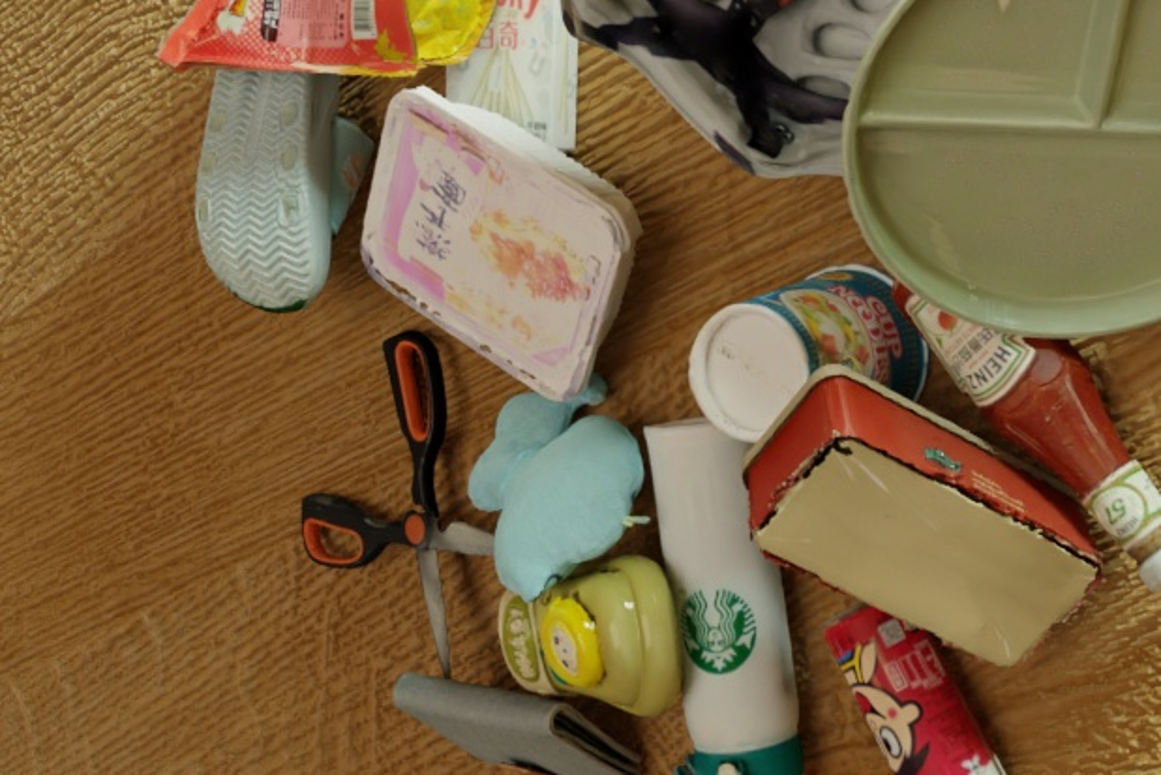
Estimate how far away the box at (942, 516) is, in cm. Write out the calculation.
Edge pixels: (760, 438), (1079, 605)
Actual span: about 17.6 cm
Span in pixels = sqrt((1079 - 760)^2 + (605 - 438)^2) = 360 px
Focal length: about 1720 px
Distance from the camera = focal length * actual span / span in pixels = 1720 * 17.6 / 360 = 84.1 cm
